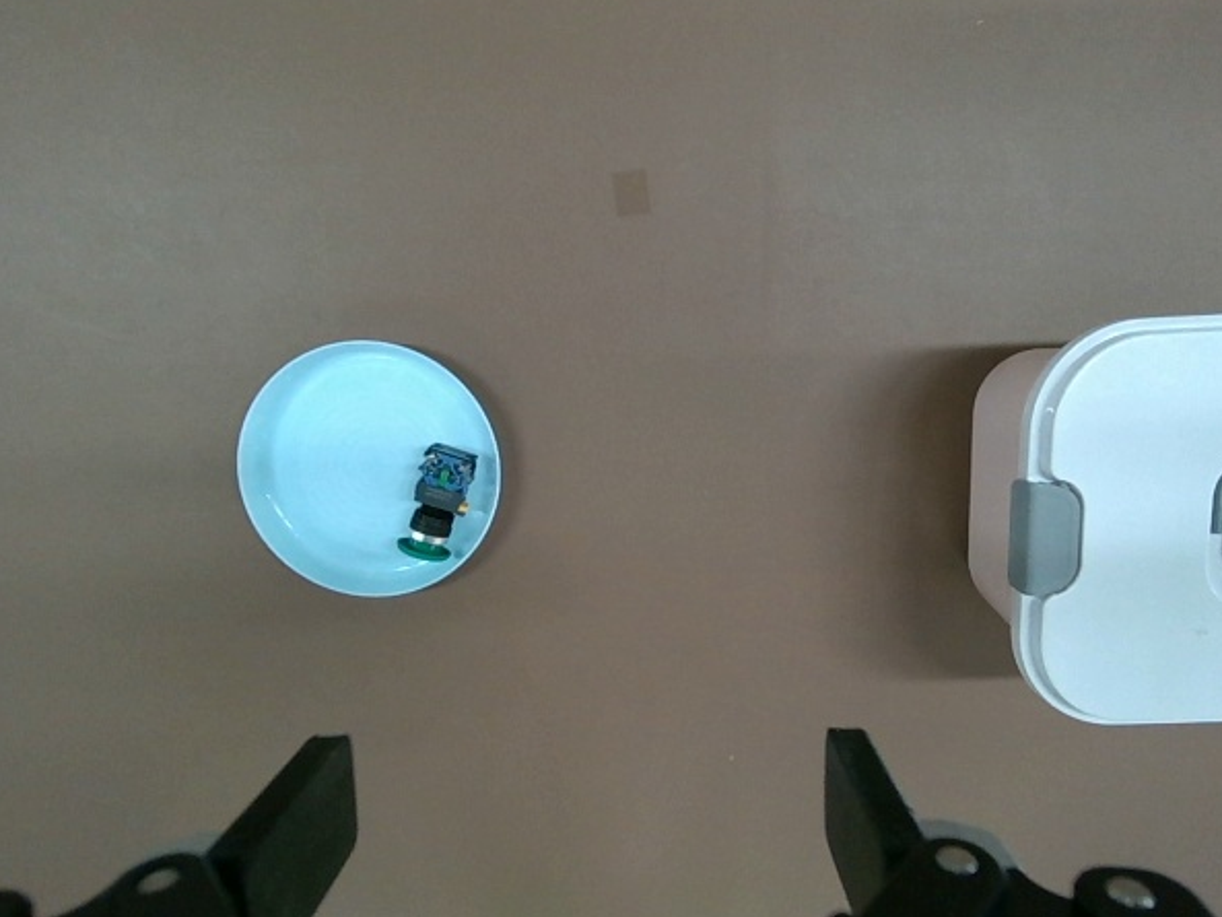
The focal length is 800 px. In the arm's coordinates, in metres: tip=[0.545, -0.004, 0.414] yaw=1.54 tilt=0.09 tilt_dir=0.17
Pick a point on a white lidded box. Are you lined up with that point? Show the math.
White lidded box: pixel (1152, 520)
Spot straight below the gripper: (621, 429)
Error right in the image: about 0.293 m
Error up in the image: about -0.033 m
Image right, in the arm's axes = (cos(yaw), sin(yaw)) = (cos(1.54), sin(1.54)) = (0.031, 1.000)
Image up, in the arm's axes = (-sin(yaw), cos(yaw)) = (-1.000, 0.031)
Move = error right * image right + error up * image up = 0.293 * (0.031, 1.000) + (-0.033) * (-1.000, 0.031) = (0.042, 0.292) m
Target = tip + move = (0.545, -0.004) + (0.042, 0.292) = (0.587, 0.288) m
Distance to move = sqrt(0.042^2 + 0.292^2) = 0.295 m
Lined up (within 0.02 m)? 0.295 >= 0.02, so no
